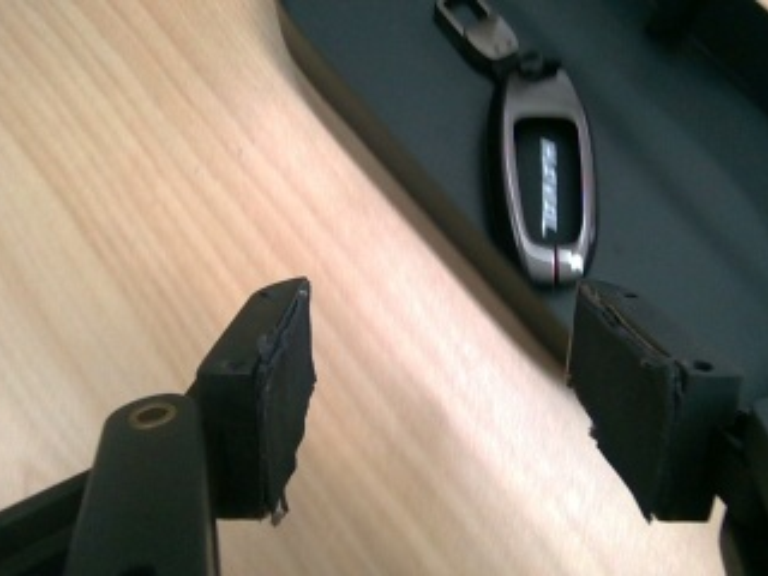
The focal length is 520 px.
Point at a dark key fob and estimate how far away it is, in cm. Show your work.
Position in the image: (541, 150)
Endpoints: (492, 181), (595, 171)
Span in pixels = sqrt((595 - 492)^2 + (181 - 171)^2) = 103 px
Actual span: about 3.9 cm
Depth = focal length * actual span / span in pixels = 520 * 3.9 / 103 = 19.7 cm
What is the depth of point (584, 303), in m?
0.095
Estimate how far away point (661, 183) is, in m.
0.214
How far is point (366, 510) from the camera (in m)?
0.175
